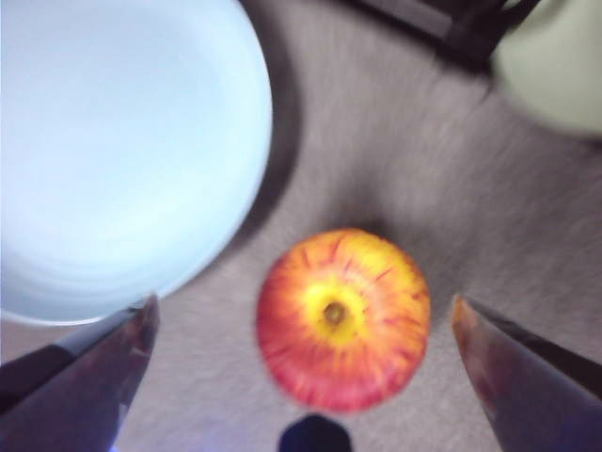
Based on the hand-eye camera, up or down to aim at the apple at (342, 315)?
a. down b. up
a. down
Need depth of the apple at (342, 315) from the camera.
a. 0.106 m b. 0.075 m c. 0.150 m d. 0.211 m
c. 0.150 m
What forward distance along the gripper's axis separates the fingertips from the blue plate at (112, 141)?
a. 0.113 m b. 0.279 m c. 0.178 m d. 0.438 m
a. 0.113 m
By how much, and which way, is the blue plate at (112, 141) off to the side of the gripper?
a. 0.104 m left b. 0.104 m right
a. 0.104 m left
Is the tool tip left of the apple at (342, 315)?
a. No b. Yes
b. Yes
As seen by the hand camera, should the hand move up or down to line up on the blue plate at (112, 141)?
a. down b. up
b. up
